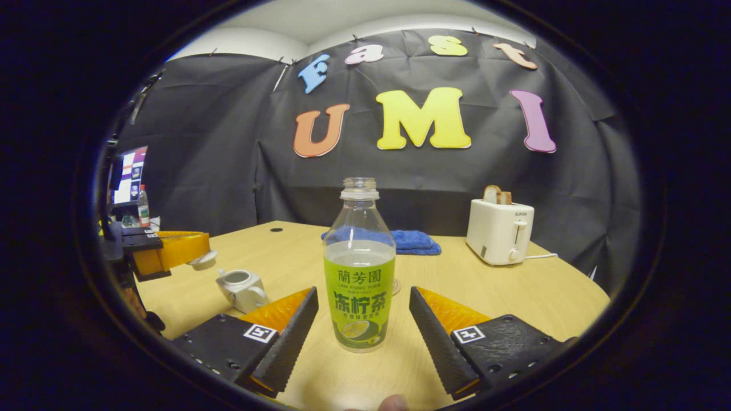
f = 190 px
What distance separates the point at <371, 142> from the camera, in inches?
28

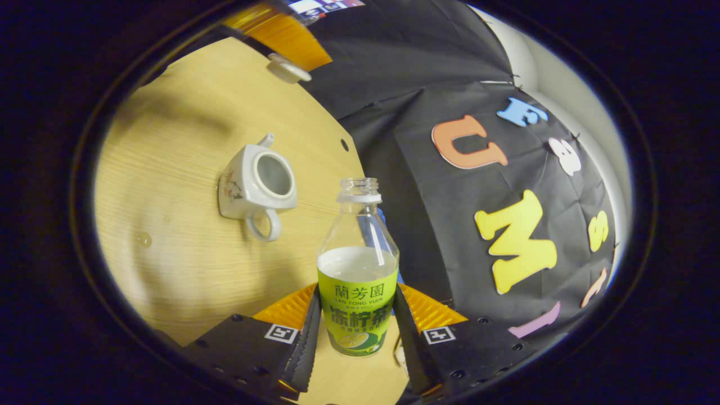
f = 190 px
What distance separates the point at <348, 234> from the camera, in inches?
4

